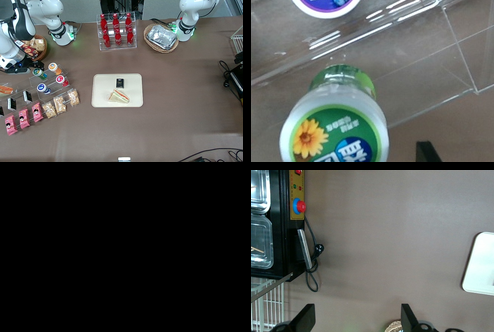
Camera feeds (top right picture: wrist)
Q: lateral offset of the yellow flower at (308, 139) from the end effector's fingertips. Use inches. -> Left 0.5 inches.
Where does the yellow flower at (308, 139) lie vertically with respect to the gripper's line of approach, according to the wrist camera (inches)? -> Up 0.3 inches.
